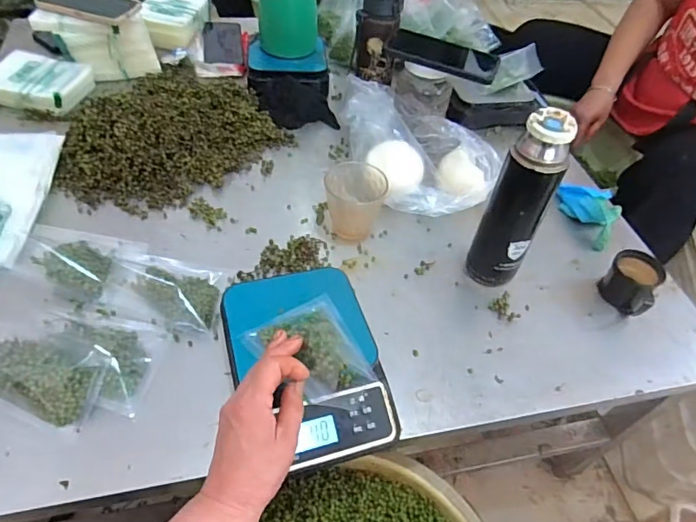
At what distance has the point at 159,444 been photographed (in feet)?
1.565

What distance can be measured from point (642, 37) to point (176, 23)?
3.159 feet

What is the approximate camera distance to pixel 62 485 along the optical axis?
17.32 inches

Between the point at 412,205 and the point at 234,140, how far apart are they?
311mm

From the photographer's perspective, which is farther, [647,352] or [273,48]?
[273,48]

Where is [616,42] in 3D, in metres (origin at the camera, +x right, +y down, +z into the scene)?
(0.587, -0.477, 1.067)

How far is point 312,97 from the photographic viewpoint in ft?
2.827

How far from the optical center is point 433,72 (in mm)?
726

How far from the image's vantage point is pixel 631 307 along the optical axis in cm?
62.4

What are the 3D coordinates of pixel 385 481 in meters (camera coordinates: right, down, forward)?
(0.046, 0.271, 0.591)

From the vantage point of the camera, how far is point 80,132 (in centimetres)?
71.8

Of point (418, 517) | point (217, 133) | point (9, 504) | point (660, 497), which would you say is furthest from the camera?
point (660, 497)

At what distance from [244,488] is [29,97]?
0.749 m

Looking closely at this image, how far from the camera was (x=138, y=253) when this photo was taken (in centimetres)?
62.7

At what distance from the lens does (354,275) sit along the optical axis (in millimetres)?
647

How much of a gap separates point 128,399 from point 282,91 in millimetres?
569

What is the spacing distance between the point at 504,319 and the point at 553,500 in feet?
1.624

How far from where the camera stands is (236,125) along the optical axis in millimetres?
799

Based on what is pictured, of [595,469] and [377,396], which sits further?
[595,469]

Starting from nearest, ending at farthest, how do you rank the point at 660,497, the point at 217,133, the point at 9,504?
the point at 9,504, the point at 217,133, the point at 660,497

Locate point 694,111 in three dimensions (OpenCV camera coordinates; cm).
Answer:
(68.3, -29.4, 95.9)

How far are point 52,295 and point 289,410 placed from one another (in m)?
0.356

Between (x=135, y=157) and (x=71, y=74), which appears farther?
(x=71, y=74)
